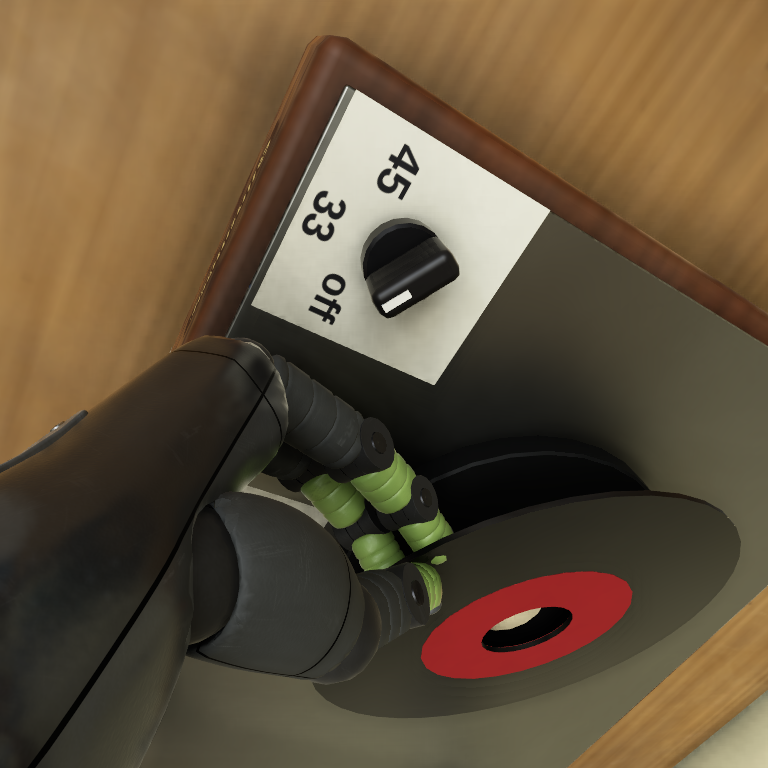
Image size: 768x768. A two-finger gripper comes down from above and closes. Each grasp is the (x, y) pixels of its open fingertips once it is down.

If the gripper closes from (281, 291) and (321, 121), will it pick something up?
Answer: No

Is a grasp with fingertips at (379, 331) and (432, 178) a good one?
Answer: Yes

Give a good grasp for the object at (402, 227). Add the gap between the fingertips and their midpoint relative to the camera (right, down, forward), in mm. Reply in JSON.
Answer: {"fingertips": [[361, 195], [428, 303]], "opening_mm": 40, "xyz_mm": [4, -40, 179]}

